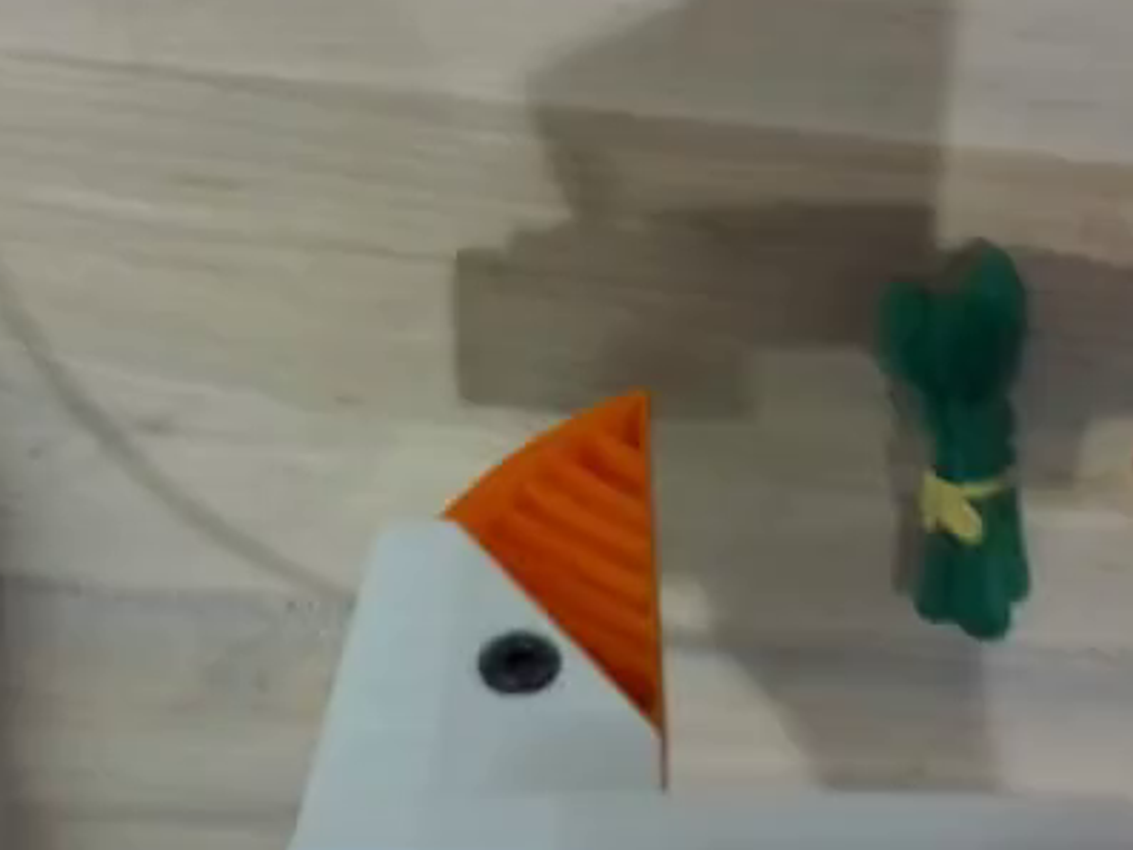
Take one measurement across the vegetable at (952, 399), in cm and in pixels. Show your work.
Physical span ~ 9.4 cm
Endpoints: (951, 252), (954, 626)
Span in pixels = sqrt((954 - 951)**2 + (626 - 252)**2) = 374 px
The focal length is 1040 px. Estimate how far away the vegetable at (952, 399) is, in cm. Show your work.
Distance from the camera = focal length * physical span / span in pixels = 1040 * 9.4 / 374 = 26.1 cm
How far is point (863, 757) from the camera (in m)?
0.30
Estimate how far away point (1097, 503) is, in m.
0.27
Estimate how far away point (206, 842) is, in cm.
30.2
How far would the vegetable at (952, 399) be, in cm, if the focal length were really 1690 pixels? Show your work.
Distance from the camera = focal length * physical span / span in pixels = 1690 * 9.4 / 374 = 42.5 cm
